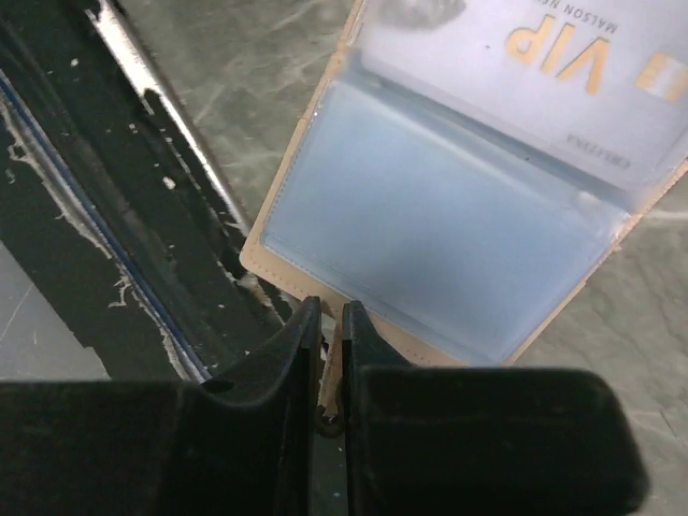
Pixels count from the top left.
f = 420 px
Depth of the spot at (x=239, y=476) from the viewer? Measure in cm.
5.5 cm.
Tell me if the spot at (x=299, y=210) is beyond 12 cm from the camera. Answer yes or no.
Yes.
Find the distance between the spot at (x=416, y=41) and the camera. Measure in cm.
11.9 cm.
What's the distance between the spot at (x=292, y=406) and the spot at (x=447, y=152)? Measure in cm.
8.6 cm.
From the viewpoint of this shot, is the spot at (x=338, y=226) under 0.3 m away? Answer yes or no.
Yes.
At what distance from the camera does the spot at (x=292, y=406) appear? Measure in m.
0.081 m.
